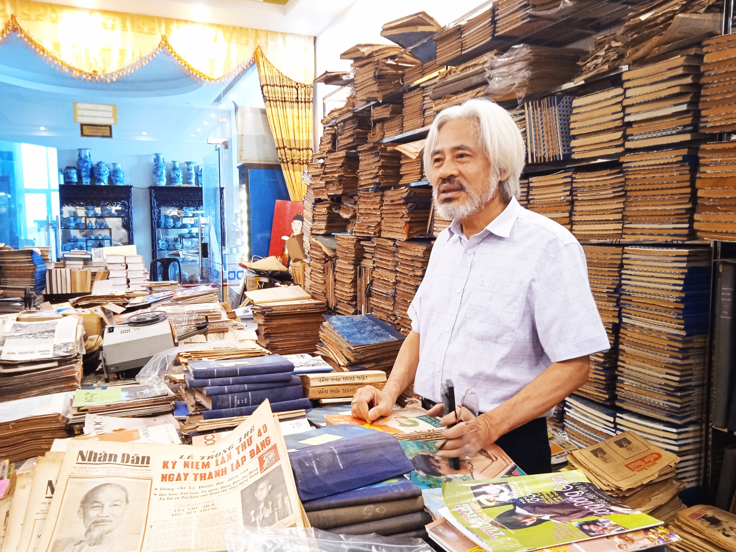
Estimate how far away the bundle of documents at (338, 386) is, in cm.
188.3
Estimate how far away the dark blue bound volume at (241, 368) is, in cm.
179.0
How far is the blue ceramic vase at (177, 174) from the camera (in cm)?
828.9
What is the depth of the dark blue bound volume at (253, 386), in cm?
173.1
